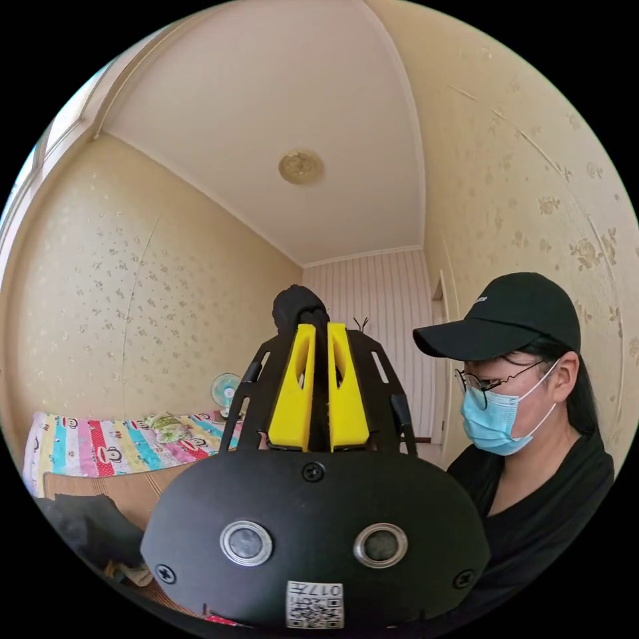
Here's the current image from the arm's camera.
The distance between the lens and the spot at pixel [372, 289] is 318.5 centimeters.
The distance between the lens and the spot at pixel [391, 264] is 309.4 centimeters.
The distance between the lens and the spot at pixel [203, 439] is 128.9 centimeters.
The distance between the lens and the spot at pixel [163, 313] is 162.0 centimeters.
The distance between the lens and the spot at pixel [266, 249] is 306.2 centimeters.
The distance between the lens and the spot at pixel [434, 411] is 252.1 centimeters.
